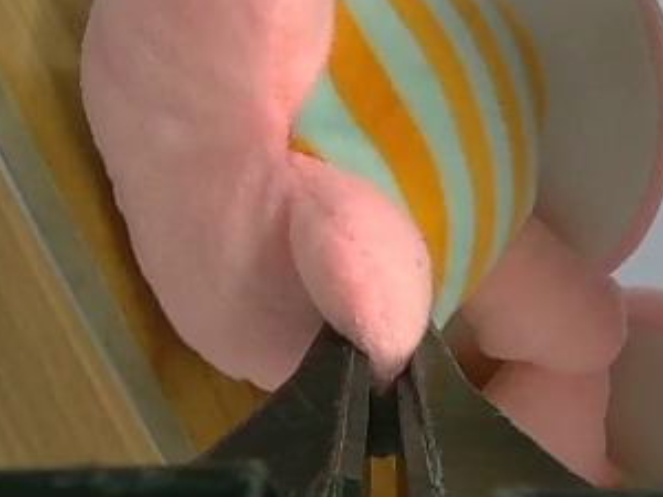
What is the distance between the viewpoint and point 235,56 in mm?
128

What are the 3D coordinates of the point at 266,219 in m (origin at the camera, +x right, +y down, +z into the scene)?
(-0.010, -0.004, 0.133)

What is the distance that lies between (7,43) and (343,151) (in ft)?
0.251

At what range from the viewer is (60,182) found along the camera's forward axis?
0.170 metres

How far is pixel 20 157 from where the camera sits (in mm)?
170

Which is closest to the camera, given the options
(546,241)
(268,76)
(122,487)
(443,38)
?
(122,487)

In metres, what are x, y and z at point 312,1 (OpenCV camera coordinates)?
(-0.003, -0.037, 0.129)

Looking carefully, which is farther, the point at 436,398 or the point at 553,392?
the point at 553,392

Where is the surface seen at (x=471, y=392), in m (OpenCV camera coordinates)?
(0.016, 0.017, 0.101)

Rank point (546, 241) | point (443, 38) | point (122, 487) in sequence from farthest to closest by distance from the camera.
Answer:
point (546, 241) → point (443, 38) → point (122, 487)

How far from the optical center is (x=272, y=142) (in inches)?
5.16

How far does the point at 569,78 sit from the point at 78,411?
0.331 meters

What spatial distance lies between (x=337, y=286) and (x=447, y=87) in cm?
5.3

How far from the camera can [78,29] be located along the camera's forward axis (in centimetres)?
18.3

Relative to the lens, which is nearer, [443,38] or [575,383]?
[443,38]

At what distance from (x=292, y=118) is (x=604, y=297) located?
9.8cm

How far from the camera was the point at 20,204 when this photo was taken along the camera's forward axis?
6.85 inches

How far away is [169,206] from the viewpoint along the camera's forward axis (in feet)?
0.475

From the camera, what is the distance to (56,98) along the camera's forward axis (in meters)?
0.174

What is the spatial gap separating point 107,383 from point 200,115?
0.348 meters

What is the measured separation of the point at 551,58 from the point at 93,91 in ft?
0.311

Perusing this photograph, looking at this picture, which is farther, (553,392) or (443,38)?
(553,392)

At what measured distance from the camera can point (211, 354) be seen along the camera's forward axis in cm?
15.2
